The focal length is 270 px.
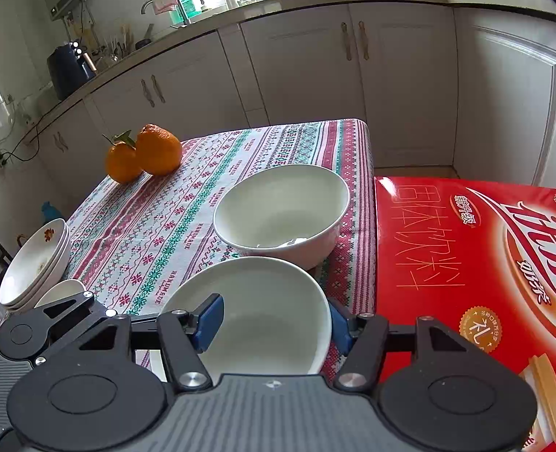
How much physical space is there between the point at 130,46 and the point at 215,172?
1542 mm

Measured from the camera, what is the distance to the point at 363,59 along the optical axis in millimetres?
780

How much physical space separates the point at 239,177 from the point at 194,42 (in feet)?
2.680

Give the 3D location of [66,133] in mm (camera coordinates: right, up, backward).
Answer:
(-1248, 571, -1171)

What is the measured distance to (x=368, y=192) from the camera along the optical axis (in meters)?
0.286

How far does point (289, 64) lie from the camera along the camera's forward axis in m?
0.851

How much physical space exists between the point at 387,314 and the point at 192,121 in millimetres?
1123

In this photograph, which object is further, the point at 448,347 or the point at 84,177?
the point at 84,177

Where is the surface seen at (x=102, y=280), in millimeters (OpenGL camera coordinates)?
(-217, -65, -280)

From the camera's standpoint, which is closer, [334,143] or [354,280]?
[354,280]

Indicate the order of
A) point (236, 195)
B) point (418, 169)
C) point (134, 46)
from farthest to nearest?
point (134, 46)
point (418, 169)
point (236, 195)

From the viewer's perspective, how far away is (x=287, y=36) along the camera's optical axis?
77.5 centimetres

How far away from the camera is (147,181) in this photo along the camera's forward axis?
44.6 cm

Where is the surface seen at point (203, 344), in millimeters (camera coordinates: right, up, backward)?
(-30, -47, -98)

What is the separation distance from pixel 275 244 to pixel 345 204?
0.093m

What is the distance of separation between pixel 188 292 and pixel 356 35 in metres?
0.946

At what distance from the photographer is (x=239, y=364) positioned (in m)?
0.144

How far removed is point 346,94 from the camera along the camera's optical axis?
89.2 cm

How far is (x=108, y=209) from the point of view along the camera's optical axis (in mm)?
414

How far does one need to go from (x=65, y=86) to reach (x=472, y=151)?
6.209 feet

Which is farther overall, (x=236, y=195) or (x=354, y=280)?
(x=236, y=195)

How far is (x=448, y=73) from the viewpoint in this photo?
0.718 meters

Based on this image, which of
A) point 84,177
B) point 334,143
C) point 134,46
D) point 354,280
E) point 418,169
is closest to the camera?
point 354,280
